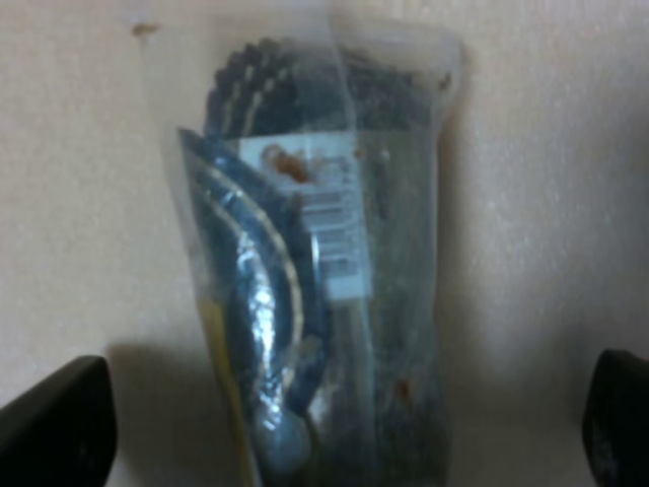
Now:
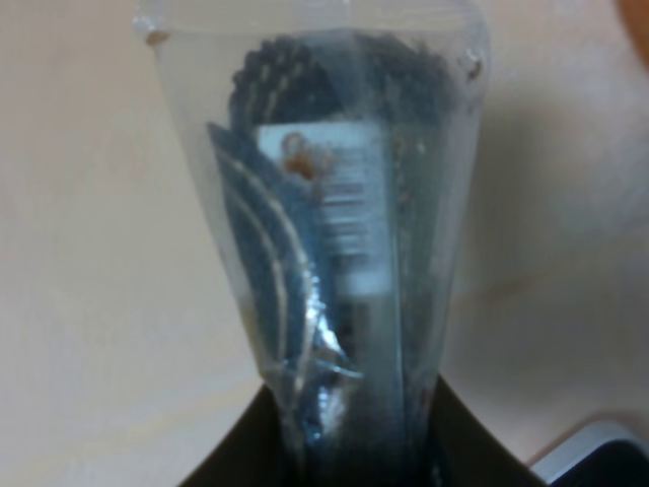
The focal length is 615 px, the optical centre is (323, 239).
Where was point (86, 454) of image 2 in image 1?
out of view
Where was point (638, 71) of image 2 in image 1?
out of view
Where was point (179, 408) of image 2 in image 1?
out of view
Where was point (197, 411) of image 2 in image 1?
out of view
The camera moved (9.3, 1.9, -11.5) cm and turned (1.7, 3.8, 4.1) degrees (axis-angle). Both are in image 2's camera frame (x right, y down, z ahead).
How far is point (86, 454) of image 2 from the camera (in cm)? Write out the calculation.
In image 1: out of view, so can't triangulate
Estimated depth ≈ 23.1 cm
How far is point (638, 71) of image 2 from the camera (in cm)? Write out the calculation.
In image 1: out of view, so can't triangulate
Estimated depth ≈ 24.4 cm
